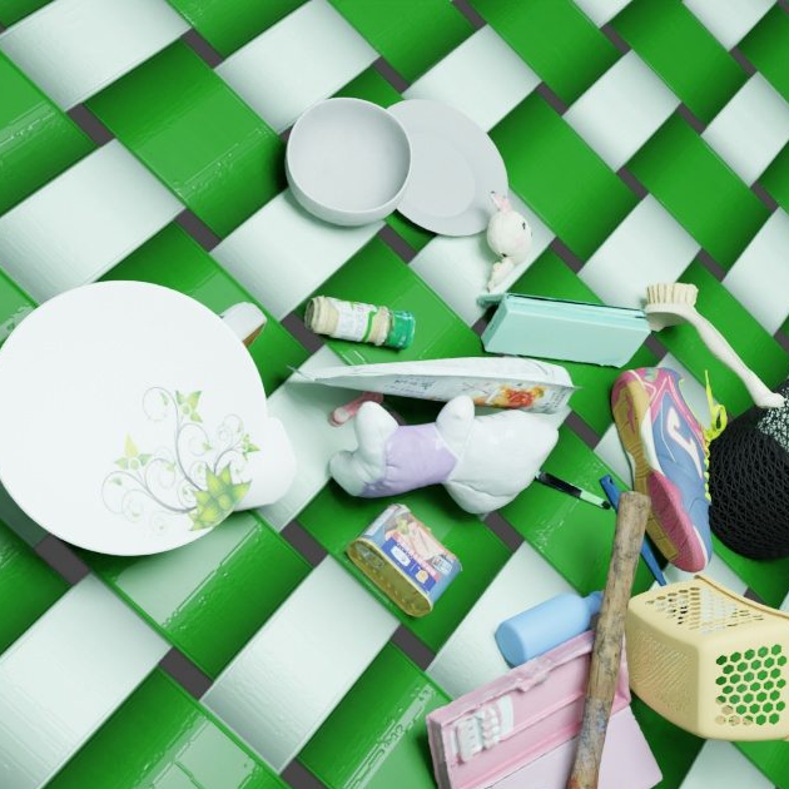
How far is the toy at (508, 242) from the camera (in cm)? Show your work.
Edges: (494, 191), (494, 292)
Physical span across the view ≈ 11.3 cm
Span in the image = 292 − 191 = 101 px
Focal length ≈ 1150 px
Depth = focal length × physical span ÷ span in the image = 1150 × 11.3 ÷ 101 = 128.7 cm
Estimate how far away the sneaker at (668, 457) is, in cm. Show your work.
Edges: (643, 367), (701, 570)
Physical span across the view ≈ 23.1 cm
Span in the image = √((701 − 643)² + (570 − 367)²) = 211 px
Depth = focal length × physical span ÷ span in the image = 1150 × 23.1 ÷ 211 = 125.9 cm
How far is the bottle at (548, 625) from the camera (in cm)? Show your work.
Edges: (499, 650), (602, 598)
Physical span across the view ≈ 11.7 cm
Span in the image = √((602 − 499)² + (650 − 598)²) = 115 px
Depth = focal length × physical span ÷ span in the image = 1150 × 11.7 ÷ 115 = 117.0 cm
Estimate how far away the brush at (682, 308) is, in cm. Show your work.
Edges: (659, 283), (758, 407)
Physical span across the view ≈ 17.5 cm
Span in the image = √((758 − 659)² + (407 − 283)²) = 159 px
Depth = focal length × physical span ÷ span in the image = 1150 × 17.5 ÷ 159 = 126.6 cm
